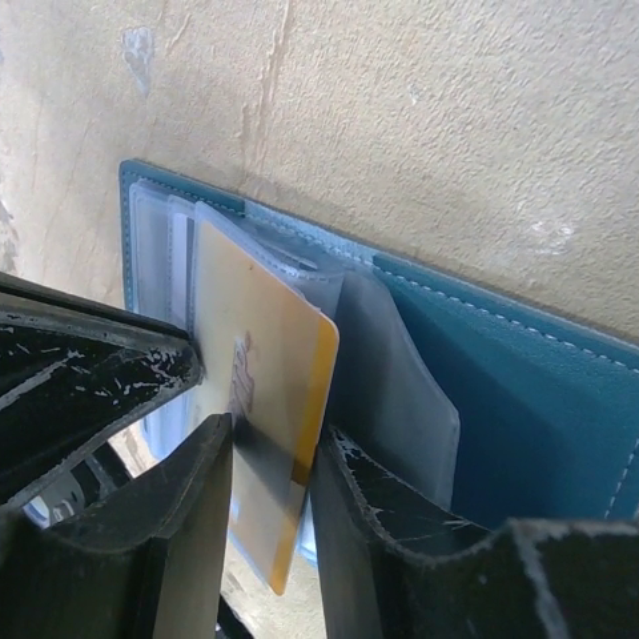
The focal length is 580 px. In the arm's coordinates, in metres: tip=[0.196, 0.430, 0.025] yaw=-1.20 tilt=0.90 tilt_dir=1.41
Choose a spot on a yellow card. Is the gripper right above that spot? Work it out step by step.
Yellow card: at (273, 358)
Spot straight below the gripper: (268, 429)
Offset right in the picture ≈ 0.010 m
Offset up in the picture ≈ 0.026 m
Picture right, in the arm's axes = (cos(yaw), sin(yaw)) = (cos(-1.20), sin(-1.20)) = (0.362, -0.932)
Picture up, in the arm's axes = (-sin(yaw), cos(yaw)) = (0.932, 0.362)
Move = offset right × picture right + offset up × picture up = 0.010 × (0.362, -0.932) + 0.026 × (0.932, 0.362) = (0.028, 0.000) m
New position = tip + move = (0.196, 0.430) + (0.028, 0.000) = (0.224, 0.430) m
Distance to move = √(0.028² + 0.000²) = 0.028 m
Lined up (within 0.02 m)? 0.028 ≥ 0.02, so no
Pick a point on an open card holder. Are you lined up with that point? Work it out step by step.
Open card holder: at (553, 398)
Spot straight below the gripper: (268, 429)
Offset right in the picture ≈ 0.062 m
Offset up in the picture ≈ 0.031 m
Picture right, in the arm's axes = (cos(yaw), sin(yaw)) = (cos(-1.20), sin(-1.20)) = (0.362, -0.932)
Picture up, in the arm's axes = (-sin(yaw), cos(yaw)) = (0.932, 0.362)
Move = offset right × picture right + offset up × picture up = 0.062 × (0.362, -0.932) + 0.031 × (0.932, 0.362) = (0.051, -0.047) m
New position = tip + move = (0.196, 0.430) + (0.051, -0.047) = (0.247, 0.383) m
Distance to move = √(0.051² + (-0.047)²) = 0.069 m
Lined up (within 0.02 m)? 0.069 ≥ 0.02, so no
